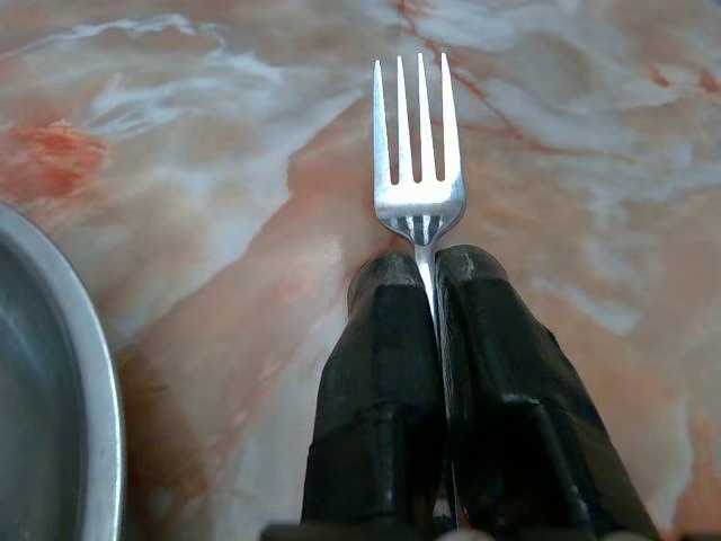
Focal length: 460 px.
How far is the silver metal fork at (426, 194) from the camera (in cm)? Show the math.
True span ≈ 2.6 cm
Opposite edges: (374, 200), (464, 190)
Span in the image = √((464 - 374)² + (200 - 190)²) = 91 px
Distance = focal length × true span / span in the image = 460 × 2.6 / 91 = 13.1 cm
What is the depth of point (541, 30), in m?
0.245
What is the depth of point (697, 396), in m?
0.118
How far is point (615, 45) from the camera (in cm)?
23.9
